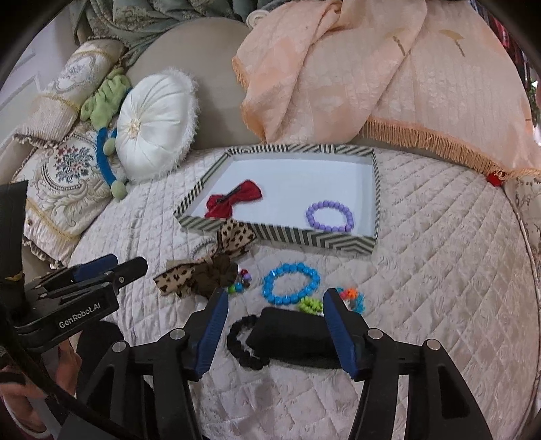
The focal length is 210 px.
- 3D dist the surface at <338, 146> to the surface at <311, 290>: 29.1 cm.
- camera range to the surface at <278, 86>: 38.0 cm.
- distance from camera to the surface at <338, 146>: 36.8 cm.
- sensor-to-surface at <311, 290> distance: 23.1 cm.
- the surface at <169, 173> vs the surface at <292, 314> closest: The surface at <292, 314>.
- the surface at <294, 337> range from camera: 16.4 cm.
